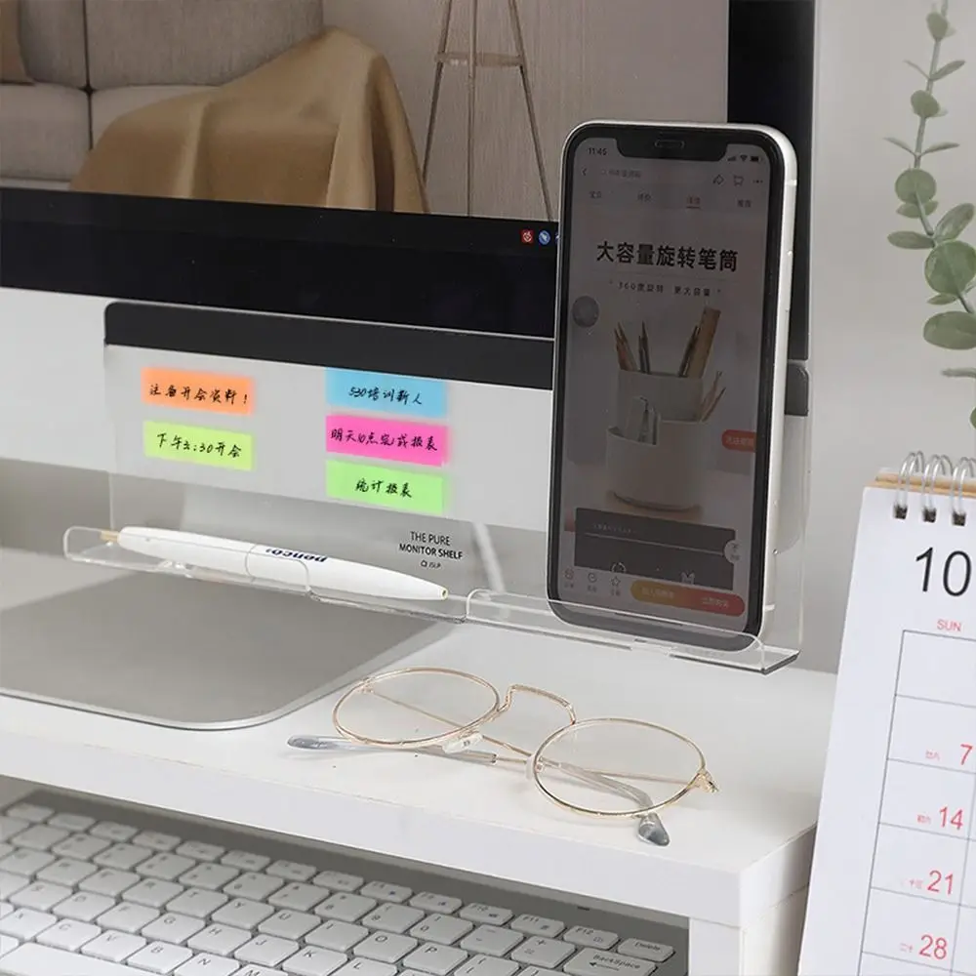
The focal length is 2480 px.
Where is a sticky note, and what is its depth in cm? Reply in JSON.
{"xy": [386, 487], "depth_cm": 78.2}
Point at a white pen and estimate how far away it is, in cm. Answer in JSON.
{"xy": [274, 564], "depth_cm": 78.8}
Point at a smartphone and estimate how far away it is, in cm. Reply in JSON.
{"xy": [669, 380], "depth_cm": 72.4}
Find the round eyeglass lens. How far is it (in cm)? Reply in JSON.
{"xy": [616, 766], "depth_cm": 73.5}
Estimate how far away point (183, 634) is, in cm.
85.2
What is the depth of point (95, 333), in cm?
82.8
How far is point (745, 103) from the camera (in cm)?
71.4
